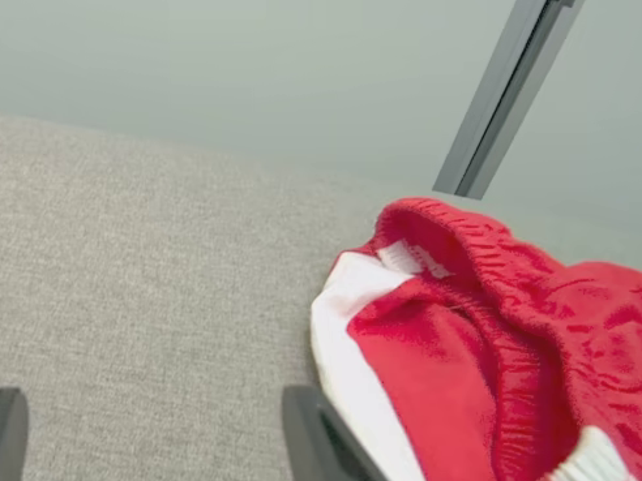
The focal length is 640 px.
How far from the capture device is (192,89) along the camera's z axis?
678mm

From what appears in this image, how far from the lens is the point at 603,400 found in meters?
0.213

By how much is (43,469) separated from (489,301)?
174mm

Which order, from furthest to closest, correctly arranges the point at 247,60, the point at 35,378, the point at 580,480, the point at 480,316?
the point at 247,60 > the point at 480,316 > the point at 35,378 > the point at 580,480

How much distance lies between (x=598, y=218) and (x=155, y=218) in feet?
2.106

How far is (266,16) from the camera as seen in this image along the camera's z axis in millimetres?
657

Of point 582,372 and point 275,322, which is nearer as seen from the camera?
point 582,372

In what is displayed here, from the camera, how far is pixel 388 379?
0.226 meters

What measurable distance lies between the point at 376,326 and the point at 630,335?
8.8cm

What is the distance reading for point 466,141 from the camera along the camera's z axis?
0.760 m

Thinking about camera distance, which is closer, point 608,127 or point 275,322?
point 275,322

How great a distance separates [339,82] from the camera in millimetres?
700

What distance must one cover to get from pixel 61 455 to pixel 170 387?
4.8cm

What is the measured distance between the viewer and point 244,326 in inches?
10.27

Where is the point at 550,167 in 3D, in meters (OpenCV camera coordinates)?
(0.244, -0.077, 0.794)

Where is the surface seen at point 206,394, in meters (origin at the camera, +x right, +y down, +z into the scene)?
(-0.040, 0.054, 0.221)

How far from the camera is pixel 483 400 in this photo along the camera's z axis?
0.736 feet

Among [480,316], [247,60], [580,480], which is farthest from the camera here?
[247,60]

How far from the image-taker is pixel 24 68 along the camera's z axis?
63.7 centimetres

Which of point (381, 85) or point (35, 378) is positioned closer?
point (35, 378)

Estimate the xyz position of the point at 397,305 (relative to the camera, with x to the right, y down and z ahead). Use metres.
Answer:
(0.031, 0.028, 0.286)

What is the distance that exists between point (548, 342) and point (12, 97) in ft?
1.985

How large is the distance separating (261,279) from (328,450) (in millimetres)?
210
